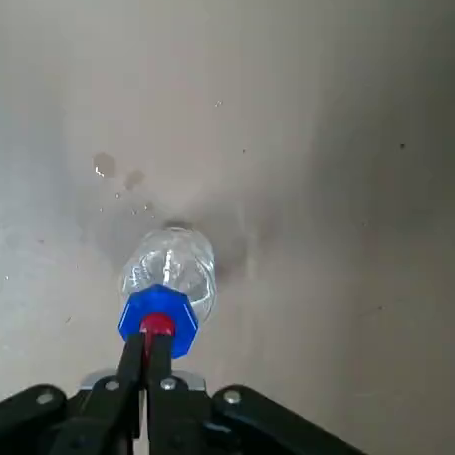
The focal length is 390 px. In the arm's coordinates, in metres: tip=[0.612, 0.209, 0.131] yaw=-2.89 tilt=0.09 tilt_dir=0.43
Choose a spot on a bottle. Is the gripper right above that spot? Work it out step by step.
Bottle: pixel (173, 266)
Where the gripper would land: (176, 270)
Gap right in the image ≈ 0.003 m
Gap up in the image ≈ 0.019 m
Image right, in the arm's axes = (cos(yaw), sin(yaw)) = (cos(-2.89), sin(-2.89)) = (-0.969, -0.249)
Image up, in the arm's axes = (-sin(yaw), cos(yaw)) = (0.249, -0.969)
Move = gap right × image right + gap up × image up = 0.003 × (-0.969, -0.249) + 0.019 × (0.249, -0.969) = (0.002, -0.019) m
Goal = tip + move = (0.612, 0.209) + (0.002, -0.019) = (0.614, 0.190) m
Length of the move = √(0.002² + (-0.019)²) = 0.019 m
Lined up (within 0.02 m)? 0.019 < 0.02, so yes
